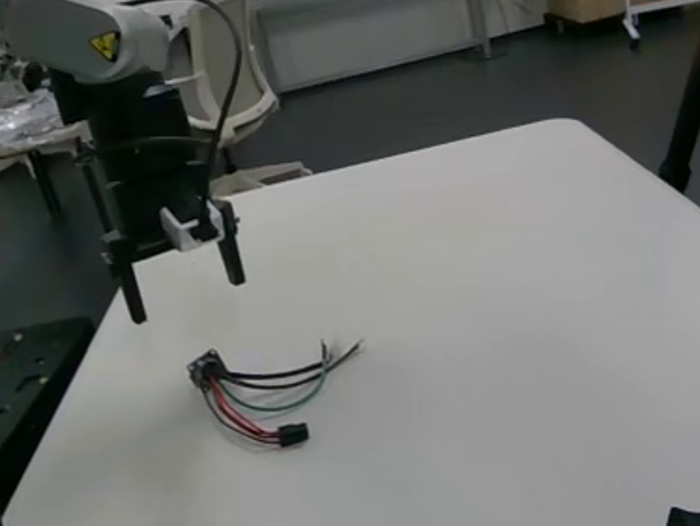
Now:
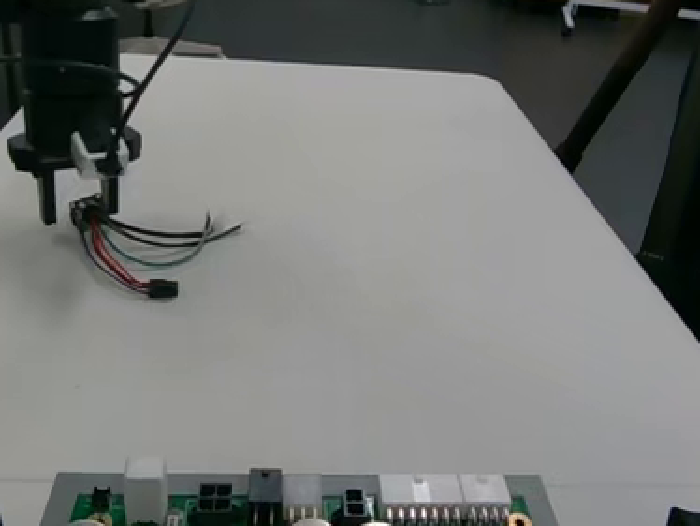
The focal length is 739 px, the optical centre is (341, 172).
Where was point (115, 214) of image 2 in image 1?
[233, 367]
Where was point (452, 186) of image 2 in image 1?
[559, 243]
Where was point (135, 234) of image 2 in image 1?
[256, 382]
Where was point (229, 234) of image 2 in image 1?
[348, 357]
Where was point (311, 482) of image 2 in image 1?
out of view
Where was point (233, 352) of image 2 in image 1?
[378, 487]
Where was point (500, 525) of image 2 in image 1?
out of view
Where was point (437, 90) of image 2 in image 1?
[516, 147]
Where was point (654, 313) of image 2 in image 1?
out of view
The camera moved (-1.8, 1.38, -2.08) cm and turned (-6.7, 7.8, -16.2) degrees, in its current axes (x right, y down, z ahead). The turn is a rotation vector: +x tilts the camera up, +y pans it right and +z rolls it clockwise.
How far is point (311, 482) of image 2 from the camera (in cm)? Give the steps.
Match in image 1: out of view, so can't triangulate
Depth by eye ~ 27.6 cm
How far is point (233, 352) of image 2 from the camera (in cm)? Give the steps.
Match in image 1: (378, 487)
Lens distortion: small
Without the rotation = (378, 487) rotated by (6.7, -7.8, 16.2) degrees = (204, 377)
Shift in x = 204 - 233 = -29 px
Pixels from centre = 204 - 341 = -137 px
Depth = (focal length * move right - pixels from centre * move ahead) / shift = (739 * (-1.8) - (-137) * (-2.08)) / (-29) = (-1330.2 - 284.96) / (-29) = -1615.16 / (-29) = 55.7 cm
